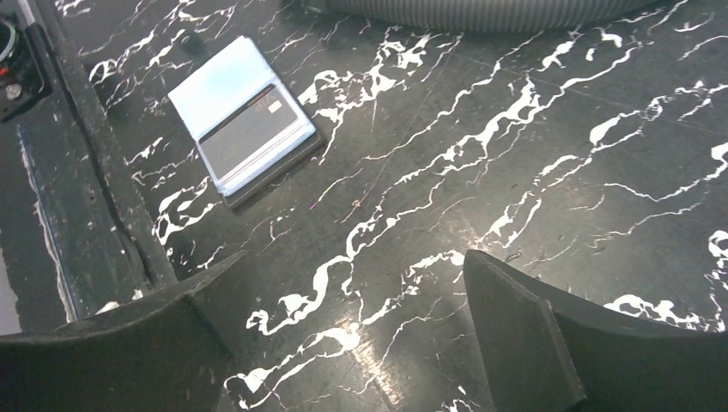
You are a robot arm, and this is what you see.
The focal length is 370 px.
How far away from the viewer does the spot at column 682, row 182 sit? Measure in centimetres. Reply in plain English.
In this image, the depth of the spot at column 682, row 182 is roughly 24.6 cm.
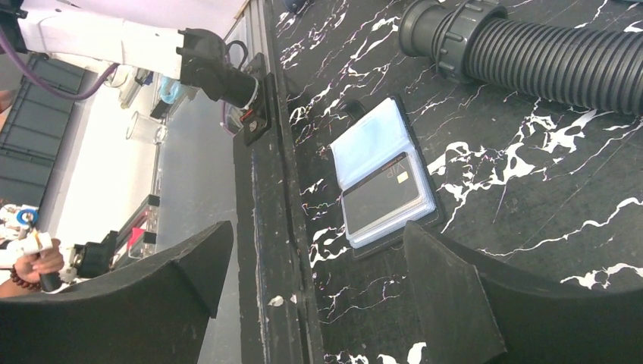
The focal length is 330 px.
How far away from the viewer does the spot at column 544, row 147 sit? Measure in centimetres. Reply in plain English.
In this image, the depth of the spot at column 544, row 147 is roughly 24.1 cm.
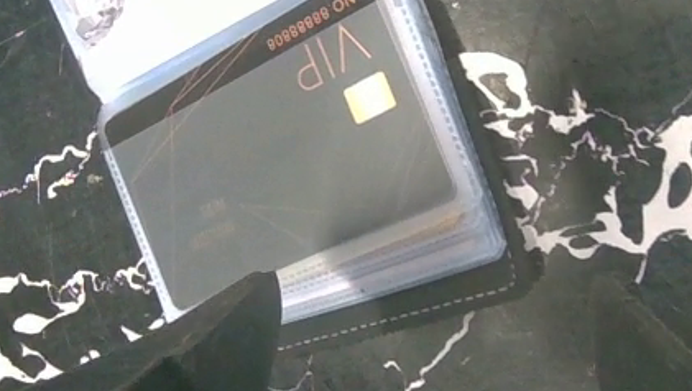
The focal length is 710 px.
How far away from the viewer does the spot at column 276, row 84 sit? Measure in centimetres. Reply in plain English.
In this image, the depth of the spot at column 276, row 84 is roughly 17.1 cm.
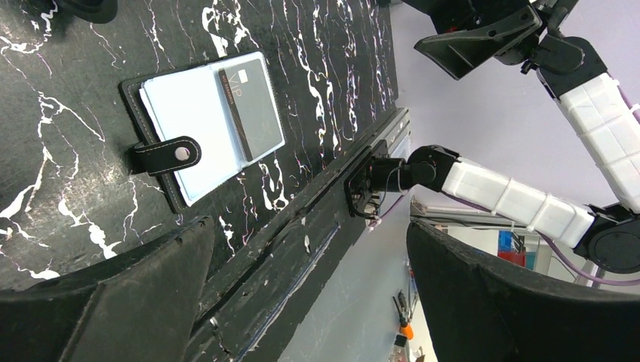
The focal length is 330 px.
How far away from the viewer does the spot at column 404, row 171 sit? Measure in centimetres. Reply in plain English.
In this image, the depth of the spot at column 404, row 171 is roughly 54.5 cm.
